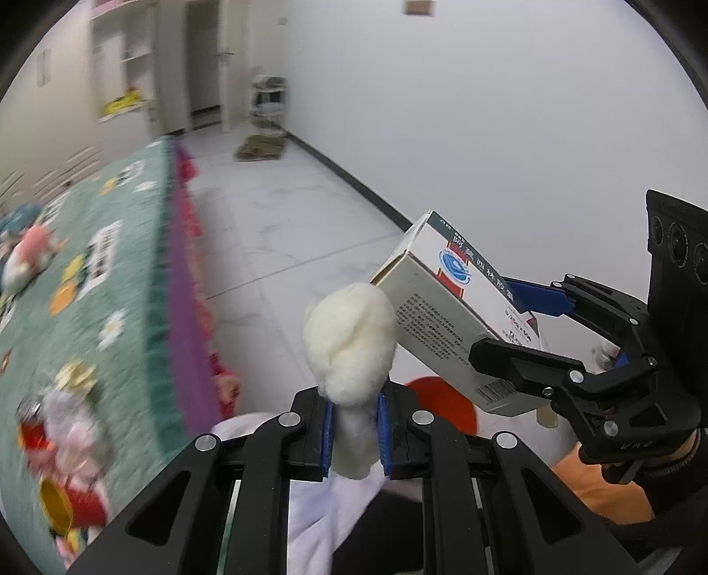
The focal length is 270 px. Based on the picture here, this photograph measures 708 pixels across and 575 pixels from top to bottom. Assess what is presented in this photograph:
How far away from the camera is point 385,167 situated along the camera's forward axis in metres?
1.322

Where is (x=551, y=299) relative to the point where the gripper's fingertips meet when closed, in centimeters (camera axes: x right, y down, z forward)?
(12.5, -3.8, 0.8)

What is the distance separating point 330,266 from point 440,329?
3.564ft

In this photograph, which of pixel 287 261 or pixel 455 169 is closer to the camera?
pixel 455 169

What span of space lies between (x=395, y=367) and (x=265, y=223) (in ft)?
3.189

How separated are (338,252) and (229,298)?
53.1cm

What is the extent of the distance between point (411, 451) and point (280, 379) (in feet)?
2.738

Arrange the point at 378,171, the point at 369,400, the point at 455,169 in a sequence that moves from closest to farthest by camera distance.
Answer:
the point at 369,400, the point at 455,169, the point at 378,171

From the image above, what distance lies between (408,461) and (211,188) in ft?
6.455

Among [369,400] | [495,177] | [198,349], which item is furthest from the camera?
[495,177]

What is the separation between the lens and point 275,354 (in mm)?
892

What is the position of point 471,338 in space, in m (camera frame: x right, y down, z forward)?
(0.051, 0.014, 0.109)

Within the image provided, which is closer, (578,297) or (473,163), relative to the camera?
(578,297)

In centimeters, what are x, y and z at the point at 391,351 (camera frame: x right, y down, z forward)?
(1.3, 1.6, 9.2)

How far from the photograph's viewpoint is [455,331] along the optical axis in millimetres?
110

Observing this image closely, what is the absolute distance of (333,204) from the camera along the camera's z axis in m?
1.499

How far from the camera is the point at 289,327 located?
96.3 centimetres

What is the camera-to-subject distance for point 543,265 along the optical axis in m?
0.790

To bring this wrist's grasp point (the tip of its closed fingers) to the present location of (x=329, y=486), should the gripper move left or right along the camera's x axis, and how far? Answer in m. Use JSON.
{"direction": "left", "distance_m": 0.023}

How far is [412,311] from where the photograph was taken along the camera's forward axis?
4.42 inches

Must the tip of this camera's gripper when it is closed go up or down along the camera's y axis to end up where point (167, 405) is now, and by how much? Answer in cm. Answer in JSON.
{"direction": "down", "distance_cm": 8.7}

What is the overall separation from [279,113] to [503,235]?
7.371 ft

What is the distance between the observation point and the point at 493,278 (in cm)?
13.2

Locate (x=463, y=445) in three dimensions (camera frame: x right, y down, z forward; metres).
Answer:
(0.031, 0.039, 0.064)

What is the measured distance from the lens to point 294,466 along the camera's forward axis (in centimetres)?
6.5

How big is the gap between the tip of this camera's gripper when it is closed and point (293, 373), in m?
0.775

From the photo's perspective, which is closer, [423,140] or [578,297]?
[578,297]
